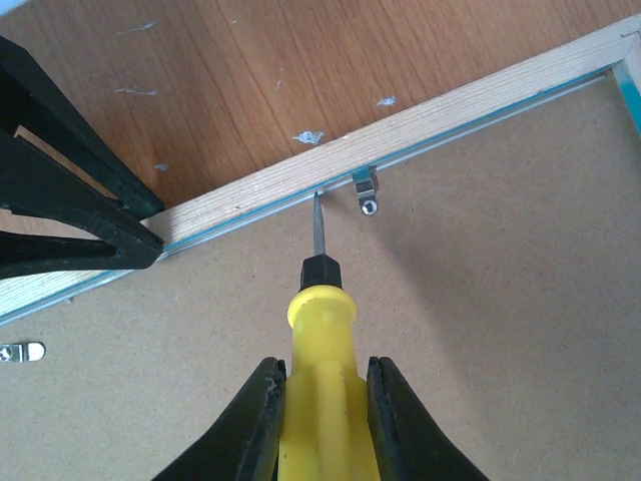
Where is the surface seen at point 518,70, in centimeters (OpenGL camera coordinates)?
(7.9, 6.7, -15.4)

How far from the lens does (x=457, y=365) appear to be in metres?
0.17

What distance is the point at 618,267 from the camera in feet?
0.53

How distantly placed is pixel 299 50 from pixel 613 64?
130mm

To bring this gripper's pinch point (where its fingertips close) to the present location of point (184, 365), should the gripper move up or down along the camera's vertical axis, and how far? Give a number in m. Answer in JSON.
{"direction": "down", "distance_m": 0.024}

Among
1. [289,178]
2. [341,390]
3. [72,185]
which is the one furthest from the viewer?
[289,178]

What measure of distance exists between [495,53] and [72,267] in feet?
0.64

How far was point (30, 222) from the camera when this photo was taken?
7.21 inches

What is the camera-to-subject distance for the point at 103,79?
184mm

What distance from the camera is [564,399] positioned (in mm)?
163

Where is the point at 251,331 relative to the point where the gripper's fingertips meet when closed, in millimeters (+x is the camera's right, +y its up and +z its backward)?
(-31, -8, -76)

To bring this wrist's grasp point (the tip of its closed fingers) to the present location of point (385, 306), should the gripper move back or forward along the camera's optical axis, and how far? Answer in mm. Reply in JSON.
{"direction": "forward", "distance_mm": 72}

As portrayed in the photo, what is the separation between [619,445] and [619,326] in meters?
0.05

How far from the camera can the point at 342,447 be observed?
0.07m

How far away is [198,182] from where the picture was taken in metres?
0.18

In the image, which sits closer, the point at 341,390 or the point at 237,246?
the point at 341,390

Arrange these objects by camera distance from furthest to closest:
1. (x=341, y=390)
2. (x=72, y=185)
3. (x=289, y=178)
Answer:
(x=289, y=178) → (x=72, y=185) → (x=341, y=390)

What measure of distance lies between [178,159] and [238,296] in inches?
2.75

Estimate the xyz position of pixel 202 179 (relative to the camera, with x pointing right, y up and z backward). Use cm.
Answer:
(-5.5, 2.7, -18.2)

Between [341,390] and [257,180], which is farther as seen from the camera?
[257,180]

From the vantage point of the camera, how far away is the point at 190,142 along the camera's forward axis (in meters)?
0.18

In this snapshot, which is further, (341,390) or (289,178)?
(289,178)

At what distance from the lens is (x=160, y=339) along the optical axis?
17.5 cm

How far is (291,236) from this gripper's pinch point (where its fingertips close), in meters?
0.08

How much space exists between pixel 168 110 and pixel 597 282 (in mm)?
204

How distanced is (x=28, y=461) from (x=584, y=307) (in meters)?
0.26

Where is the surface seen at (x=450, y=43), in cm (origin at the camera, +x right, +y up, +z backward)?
(5.8, 8.7, -17.3)
